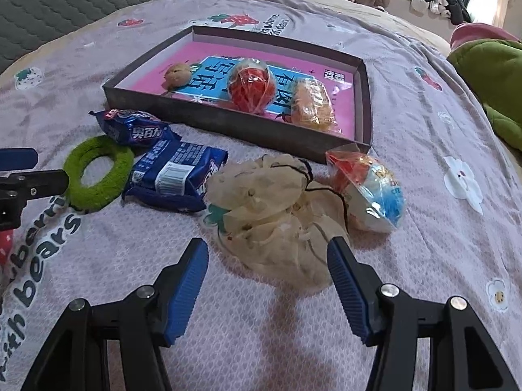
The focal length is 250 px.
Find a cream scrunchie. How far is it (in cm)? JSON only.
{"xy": [271, 214], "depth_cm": 12.5}
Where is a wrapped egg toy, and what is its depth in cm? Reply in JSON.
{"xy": [368, 194], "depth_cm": 16.1}
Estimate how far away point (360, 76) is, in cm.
33.4
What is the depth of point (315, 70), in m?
0.350
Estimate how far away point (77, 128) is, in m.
0.217
